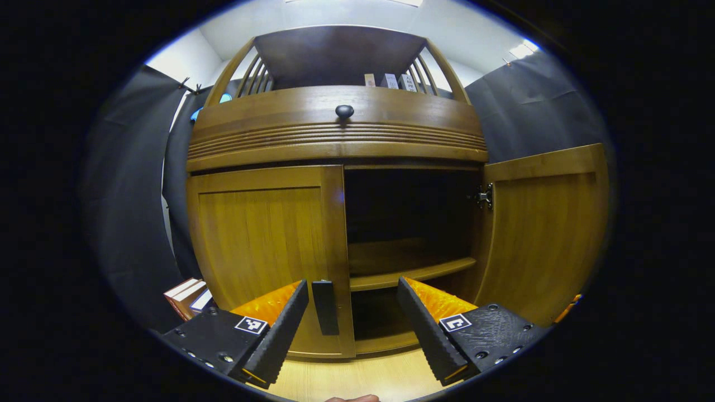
Question: What's the depth to the spot at pixel (x=315, y=263)?
Answer: 0.249 m

Question: Depth of the spot at pixel (x=324, y=153) from the viewer?
Answer: 0.234 m

Question: Please tell me the depth of the spot at pixel (x=218, y=291) as seen from the camera.
Answer: 0.219 m

Question: Camera-to-spot at pixel (x=334, y=77) range?
Answer: 0.545 m

Question: Depth reading at the spot at pixel (x=401, y=255)?
Answer: 0.376 m

Question: Tell me the distance from the viewpoint to the spot at pixel (x=338, y=317).
Answer: 0.261 m

Question: From where this photo was taken, how far away is the spot at pixel (x=476, y=223)?
Answer: 0.304 m

